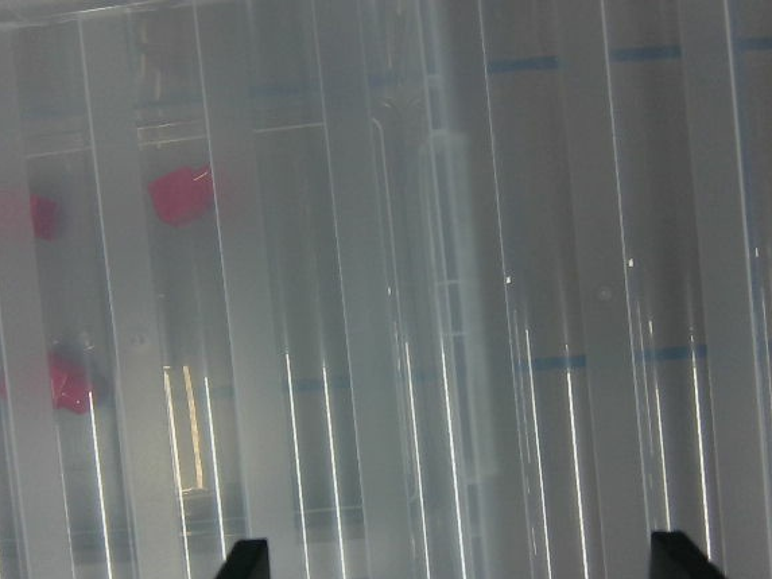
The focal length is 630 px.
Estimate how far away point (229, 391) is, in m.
0.508
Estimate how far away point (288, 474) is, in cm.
51.0
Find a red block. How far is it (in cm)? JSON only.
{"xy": [183, 194], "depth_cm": 50.3}
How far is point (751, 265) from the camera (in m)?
0.502
